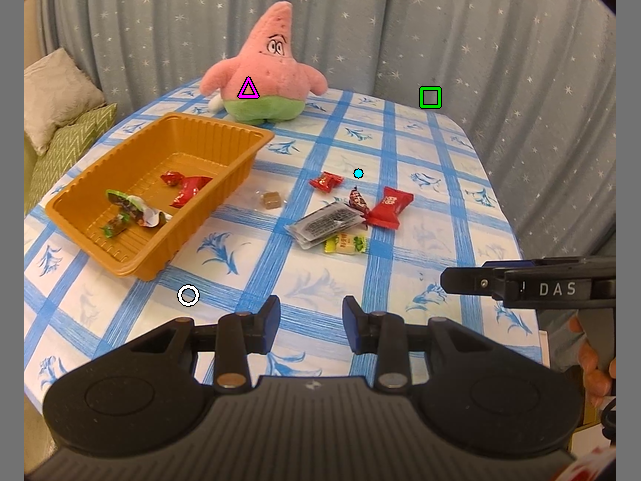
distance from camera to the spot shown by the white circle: 25.3 centimetres
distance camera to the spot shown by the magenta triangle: 41.3 centimetres
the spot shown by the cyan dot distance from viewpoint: 41.2 centimetres
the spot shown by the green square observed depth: 69.1 centimetres
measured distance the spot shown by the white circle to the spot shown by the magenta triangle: 35.1 centimetres
